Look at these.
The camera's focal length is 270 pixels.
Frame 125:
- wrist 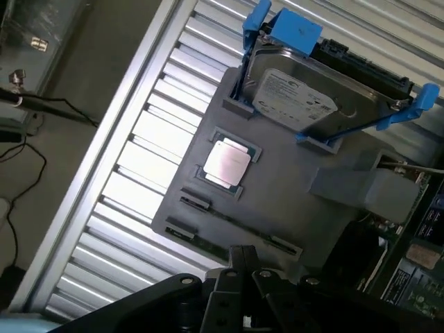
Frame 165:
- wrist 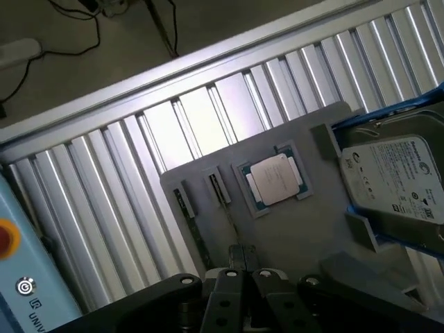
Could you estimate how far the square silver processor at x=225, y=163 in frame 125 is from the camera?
295 mm
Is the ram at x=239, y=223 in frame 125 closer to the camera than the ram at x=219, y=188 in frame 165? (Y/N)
N
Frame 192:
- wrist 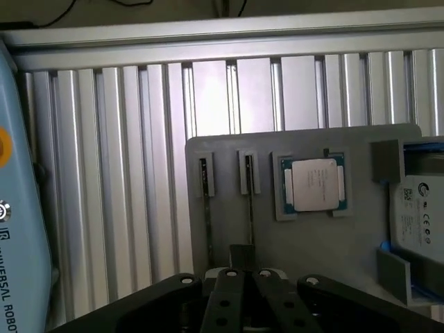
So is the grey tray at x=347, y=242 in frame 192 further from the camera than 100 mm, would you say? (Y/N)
Y
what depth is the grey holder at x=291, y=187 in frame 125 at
309 mm
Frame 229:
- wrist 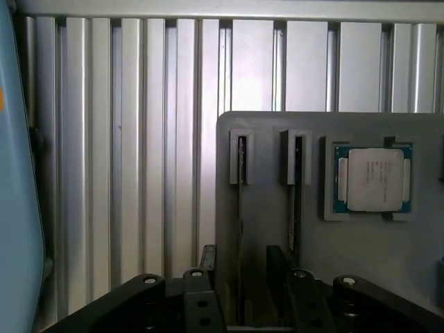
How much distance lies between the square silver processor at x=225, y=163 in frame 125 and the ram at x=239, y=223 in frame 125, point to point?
71 mm
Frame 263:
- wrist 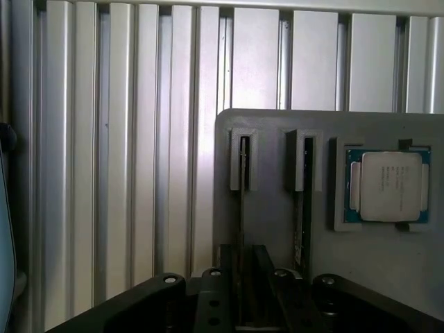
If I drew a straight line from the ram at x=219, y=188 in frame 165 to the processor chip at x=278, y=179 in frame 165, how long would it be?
58 mm
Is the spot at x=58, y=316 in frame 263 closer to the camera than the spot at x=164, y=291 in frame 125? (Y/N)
N
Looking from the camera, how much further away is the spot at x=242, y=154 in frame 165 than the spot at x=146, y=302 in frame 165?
192 mm
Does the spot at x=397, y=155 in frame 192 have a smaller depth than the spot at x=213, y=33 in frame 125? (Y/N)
Y
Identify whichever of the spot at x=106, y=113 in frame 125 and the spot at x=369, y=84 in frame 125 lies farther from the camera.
the spot at x=106, y=113 in frame 125
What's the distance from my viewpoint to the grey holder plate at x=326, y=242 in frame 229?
196 mm
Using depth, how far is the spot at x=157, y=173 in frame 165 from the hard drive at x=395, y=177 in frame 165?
211 mm
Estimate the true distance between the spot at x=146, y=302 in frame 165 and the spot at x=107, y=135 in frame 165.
236 mm
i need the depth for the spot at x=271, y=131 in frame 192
239 mm
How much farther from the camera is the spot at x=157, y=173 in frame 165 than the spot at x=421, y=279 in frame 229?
86 mm
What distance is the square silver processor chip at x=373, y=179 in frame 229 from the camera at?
181 mm
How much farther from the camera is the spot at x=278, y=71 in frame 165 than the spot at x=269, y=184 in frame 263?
109 mm
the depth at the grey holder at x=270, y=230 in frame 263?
176 mm
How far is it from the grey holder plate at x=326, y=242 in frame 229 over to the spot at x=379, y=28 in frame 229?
162 mm
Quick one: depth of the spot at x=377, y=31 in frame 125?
318 mm
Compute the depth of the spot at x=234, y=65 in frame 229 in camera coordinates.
200 mm
